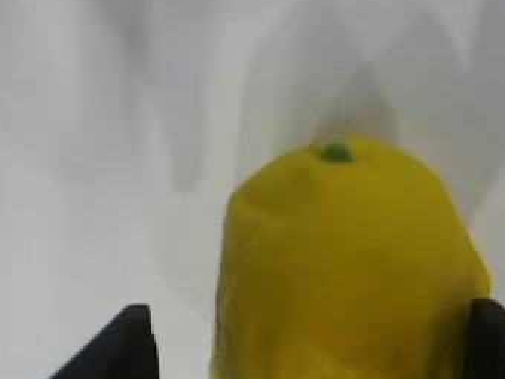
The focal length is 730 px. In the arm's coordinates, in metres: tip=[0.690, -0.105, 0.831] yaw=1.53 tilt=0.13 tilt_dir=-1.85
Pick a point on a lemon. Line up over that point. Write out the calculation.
Lemon: at (339, 333)
Where the gripper would land: (305, 353)
Error right in the image ≈ 0.006 m
Error up in the image ≈ 0.007 m
Image right, in the arm's axes = (cos(yaw), sin(yaw)) = (cos(1.53), sin(1.53)) = (0.041, 0.999)
Image up, in the arm's axes = (-sin(yaw), cos(yaw)) = (-0.999, 0.041)
Move = error right * image right + error up * image up = 0.006 * (0.041, 0.999) + 0.007 * (-0.999, 0.041) = (-0.007, 0.006) m
Goal = tip + move = (0.690, -0.105) + (-0.007, 0.006) = (0.683, -0.099) m
Distance to move = sqrt((-0.007)^2 + 0.006^2) = 0.009 m
Lined up already (within 0.02 m)? 0.009 < 0.02, so yes
